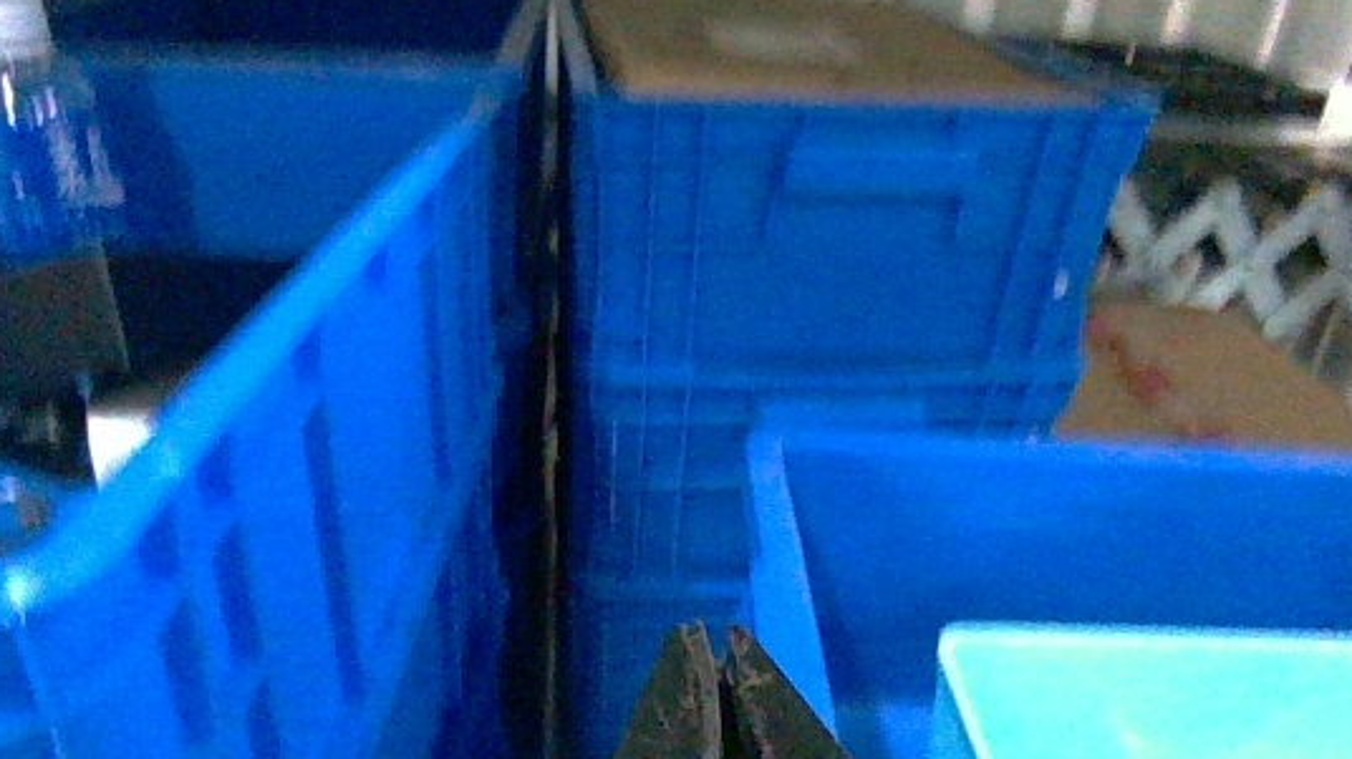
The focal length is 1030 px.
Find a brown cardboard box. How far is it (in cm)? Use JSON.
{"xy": [1174, 376], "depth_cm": 96.2}
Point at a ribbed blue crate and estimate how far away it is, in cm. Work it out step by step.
Location: (770, 238)
Edges: (573, 184), (1099, 242)
Size in the image = √((1099 − 573)² + (242 − 184)²) = 529 px
True size ≈ 31.9 cm
Depth = focal length × true size / size in the image = 1030 × 31.9 / 529 = 62.1 cm
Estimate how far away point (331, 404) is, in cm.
31.5
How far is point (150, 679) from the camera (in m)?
0.215
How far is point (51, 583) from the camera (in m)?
0.175
